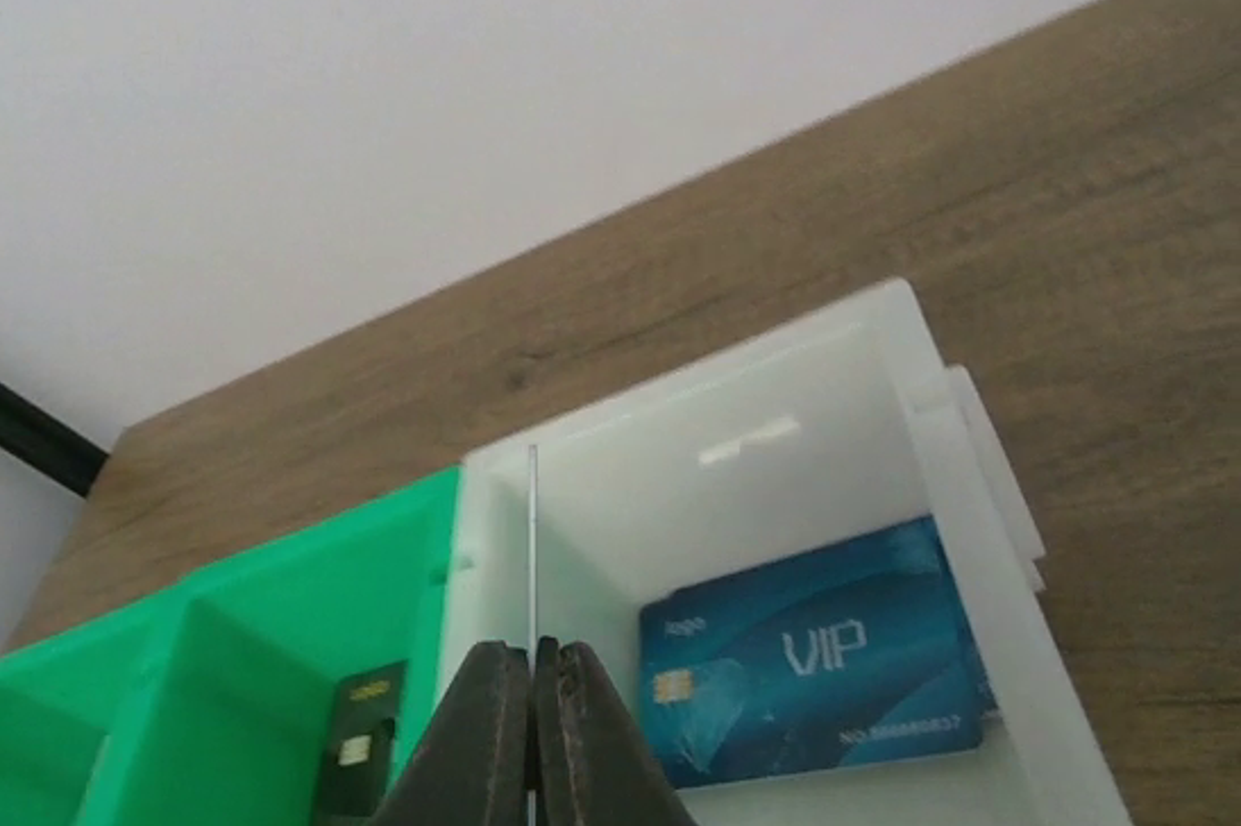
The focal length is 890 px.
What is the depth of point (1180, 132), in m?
0.266
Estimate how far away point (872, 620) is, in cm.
22.1
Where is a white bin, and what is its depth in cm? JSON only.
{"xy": [831, 427], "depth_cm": 20.8}
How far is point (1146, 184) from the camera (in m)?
0.262
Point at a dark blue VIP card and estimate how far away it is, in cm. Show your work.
Pixel: (826, 659)
Edge pixels: (773, 564), (833, 769)
Apparent size = sqrt((833 - 773)^2 + (769 - 564)^2) = 214 px
Real size: about 5.6 cm
Depth = focal length * real size / apparent size = 890 * 5.6 / 214 = 23.3 cm
